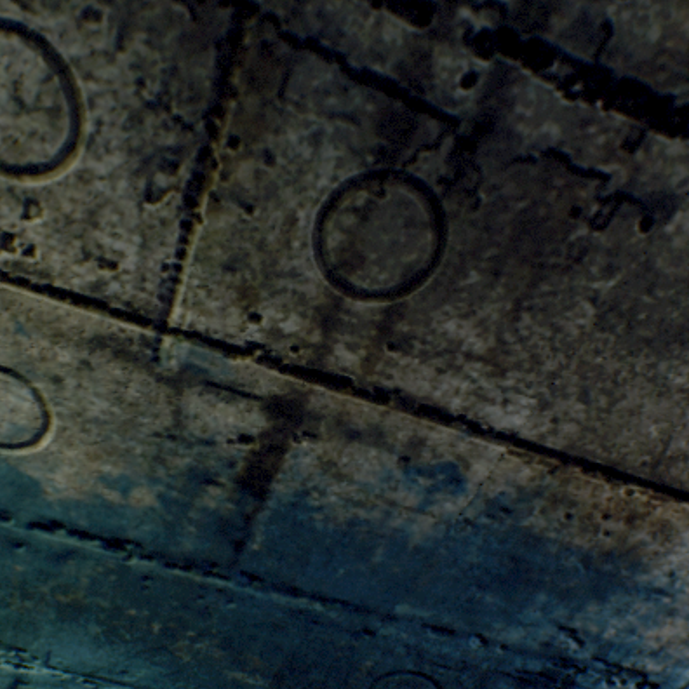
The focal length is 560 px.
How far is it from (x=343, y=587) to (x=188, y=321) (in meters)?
0.43

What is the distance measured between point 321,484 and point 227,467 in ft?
0.37

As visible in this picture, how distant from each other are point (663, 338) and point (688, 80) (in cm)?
23

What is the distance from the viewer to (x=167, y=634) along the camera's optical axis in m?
0.78

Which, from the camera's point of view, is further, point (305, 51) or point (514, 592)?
point (514, 592)

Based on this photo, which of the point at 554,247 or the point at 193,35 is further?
the point at 554,247

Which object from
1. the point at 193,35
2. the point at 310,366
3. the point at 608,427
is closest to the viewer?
the point at 193,35

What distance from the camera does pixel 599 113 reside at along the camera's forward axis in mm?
474

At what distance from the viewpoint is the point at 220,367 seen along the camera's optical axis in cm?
57

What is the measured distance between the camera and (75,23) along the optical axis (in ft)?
1.41

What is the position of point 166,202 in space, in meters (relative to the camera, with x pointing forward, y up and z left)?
(0.49, 0.12, 0.16)

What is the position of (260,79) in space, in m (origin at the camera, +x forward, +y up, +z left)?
(0.45, 0.21, 0.07)

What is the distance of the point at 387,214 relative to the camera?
505 mm

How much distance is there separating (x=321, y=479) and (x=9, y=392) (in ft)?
1.19

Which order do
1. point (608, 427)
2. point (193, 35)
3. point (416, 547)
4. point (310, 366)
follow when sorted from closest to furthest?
1. point (193, 35)
2. point (310, 366)
3. point (608, 427)
4. point (416, 547)

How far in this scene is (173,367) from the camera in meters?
0.57

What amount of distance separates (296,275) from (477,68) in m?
0.22

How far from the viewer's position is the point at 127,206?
1.62 ft

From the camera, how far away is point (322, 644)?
80 cm

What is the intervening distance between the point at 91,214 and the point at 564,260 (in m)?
0.43

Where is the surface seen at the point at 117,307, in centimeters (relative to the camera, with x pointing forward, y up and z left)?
(54, 4, 23)

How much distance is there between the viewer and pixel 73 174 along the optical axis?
48 centimetres

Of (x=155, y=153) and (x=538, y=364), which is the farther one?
(x=538, y=364)
